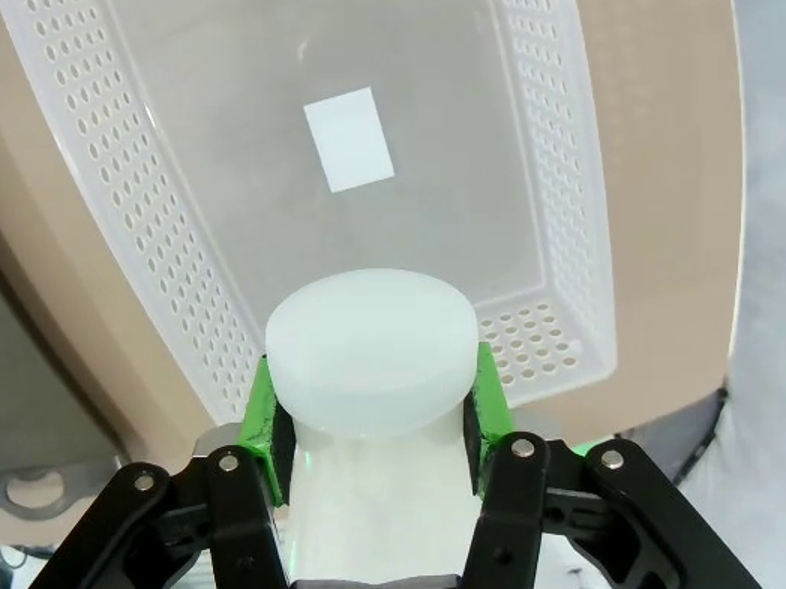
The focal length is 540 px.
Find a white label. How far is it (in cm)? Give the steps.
Pixel: (350, 140)
Endpoints: (336, 96), (363, 185)
Size in the image = √((363 − 336)² + (185 − 96)²) = 93 px
Real size ≈ 5.1 cm
Depth = focal length × real size / size in the image = 540 × 5.1 / 93 = 29.6 cm
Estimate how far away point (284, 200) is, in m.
0.295
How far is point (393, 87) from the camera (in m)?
0.268
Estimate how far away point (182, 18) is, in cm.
24.2
